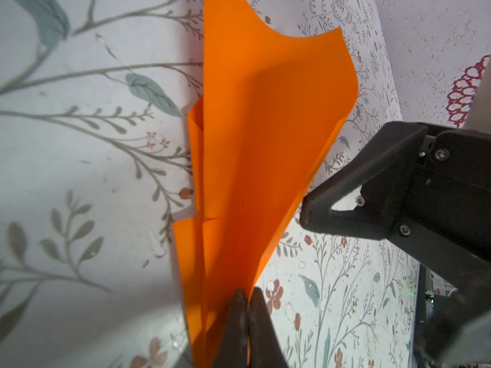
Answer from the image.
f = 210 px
**Question:** With depth held fixed, what translation aligns the gripper with the orange sheet at (264,69) in centimetres? A rough figure will do.
**Answer:** right by 1 centimetre, up by 9 centimetres

**Question:** By how much should the gripper move forward to bring its tips level with the orange sheet at (264,69) in centimetres? A rough figure will do.
**Answer:** around 7 centimetres

